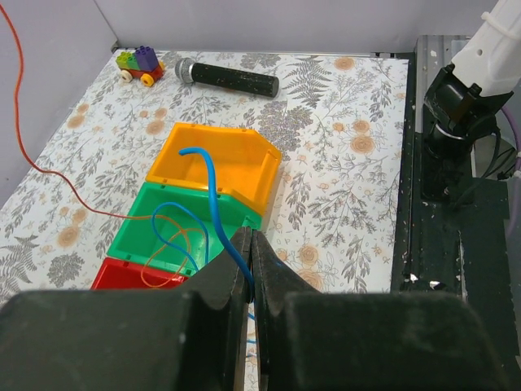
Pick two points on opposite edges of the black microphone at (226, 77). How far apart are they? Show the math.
True size ≈ 4.0 cm
Edge pixels: (225, 88), (228, 68)
Apparent size = √((228 - 225)² + (88 - 68)²) = 20 px
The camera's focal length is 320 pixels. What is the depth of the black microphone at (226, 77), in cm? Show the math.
Depth = focal length · true size / apparent size = 320 · 4.0 / 20 = 64.0 cm
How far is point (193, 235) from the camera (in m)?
0.504
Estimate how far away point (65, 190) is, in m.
0.603
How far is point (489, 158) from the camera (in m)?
0.492
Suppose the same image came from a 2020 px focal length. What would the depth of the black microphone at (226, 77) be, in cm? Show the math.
Depth = focal length · true size / apparent size = 2020 · 4.0 / 20 = 404.0 cm
